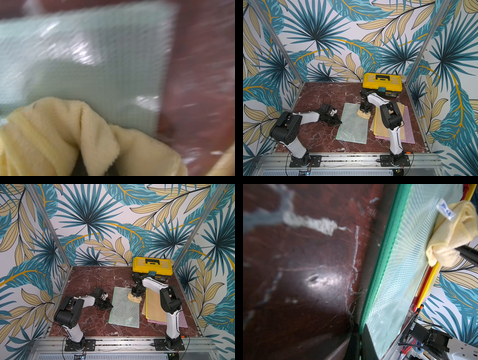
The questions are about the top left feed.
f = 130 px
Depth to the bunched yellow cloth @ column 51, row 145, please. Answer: 73 millimeters
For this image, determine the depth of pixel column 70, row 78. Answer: 76 millimeters
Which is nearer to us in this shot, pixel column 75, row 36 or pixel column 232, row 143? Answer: pixel column 75, row 36
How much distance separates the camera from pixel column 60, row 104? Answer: 76 millimeters
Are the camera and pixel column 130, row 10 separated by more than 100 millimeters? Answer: no
